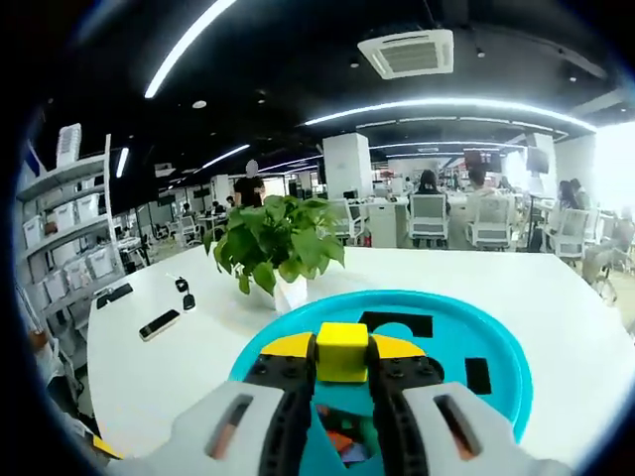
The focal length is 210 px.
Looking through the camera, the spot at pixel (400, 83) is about 2.38 metres away.
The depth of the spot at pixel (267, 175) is 5.18 metres.
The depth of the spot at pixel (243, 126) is 3.36 metres.
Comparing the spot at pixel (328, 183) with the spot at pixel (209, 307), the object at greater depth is the spot at pixel (328, 183).
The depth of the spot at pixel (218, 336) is 0.42 metres.
